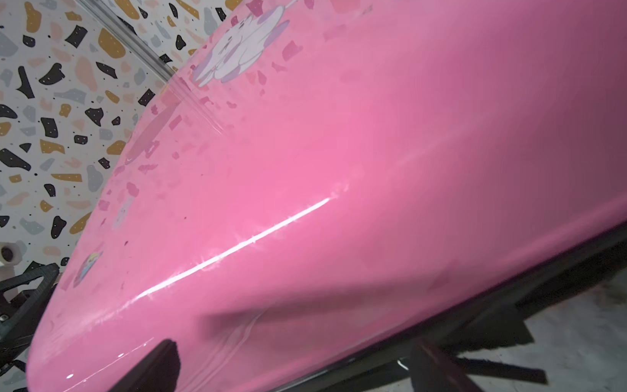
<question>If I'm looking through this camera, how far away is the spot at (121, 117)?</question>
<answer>68.3 cm</answer>
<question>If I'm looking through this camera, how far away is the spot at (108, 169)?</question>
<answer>66.4 cm</answer>
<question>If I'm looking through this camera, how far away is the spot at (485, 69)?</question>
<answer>7.9 cm</answer>
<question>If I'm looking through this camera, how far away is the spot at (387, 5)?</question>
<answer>11.8 cm</answer>
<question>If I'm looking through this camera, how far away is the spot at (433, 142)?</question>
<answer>8.1 cm</answer>
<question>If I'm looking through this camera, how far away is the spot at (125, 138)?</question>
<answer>69.0 cm</answer>
